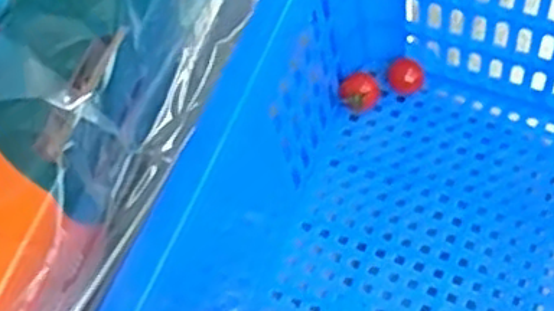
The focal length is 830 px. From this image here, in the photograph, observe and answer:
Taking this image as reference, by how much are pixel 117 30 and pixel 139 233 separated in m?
0.095

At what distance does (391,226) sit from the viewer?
1.791ft

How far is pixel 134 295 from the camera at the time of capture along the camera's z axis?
38.8 centimetres

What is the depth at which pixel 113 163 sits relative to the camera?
0.419 m

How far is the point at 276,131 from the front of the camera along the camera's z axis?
1.632 ft

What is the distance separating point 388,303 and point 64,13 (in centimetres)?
26.9

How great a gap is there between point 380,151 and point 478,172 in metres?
0.068

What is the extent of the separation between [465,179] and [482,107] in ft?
0.188

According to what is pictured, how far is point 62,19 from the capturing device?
0.389 meters

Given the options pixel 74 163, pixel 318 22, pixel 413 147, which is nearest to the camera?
pixel 74 163

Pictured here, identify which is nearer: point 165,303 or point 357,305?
point 165,303

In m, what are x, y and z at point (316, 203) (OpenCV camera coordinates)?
(0.027, 0.032, 0.554)

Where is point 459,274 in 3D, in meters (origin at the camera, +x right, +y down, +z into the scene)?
(0.118, 0.077, 0.531)

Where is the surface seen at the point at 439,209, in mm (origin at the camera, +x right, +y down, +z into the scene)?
(108, 36, 548)

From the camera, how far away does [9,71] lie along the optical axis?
0.384 meters

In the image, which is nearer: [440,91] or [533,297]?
[533,297]

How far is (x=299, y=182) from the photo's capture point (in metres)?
0.564

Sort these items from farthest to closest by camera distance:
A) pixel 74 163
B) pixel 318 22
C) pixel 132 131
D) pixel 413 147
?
pixel 413 147
pixel 318 22
pixel 132 131
pixel 74 163

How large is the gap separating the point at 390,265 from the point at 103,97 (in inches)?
9.54

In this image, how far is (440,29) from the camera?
538 mm

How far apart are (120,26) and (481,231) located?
0.281 meters

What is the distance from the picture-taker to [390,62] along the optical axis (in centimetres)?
58.3
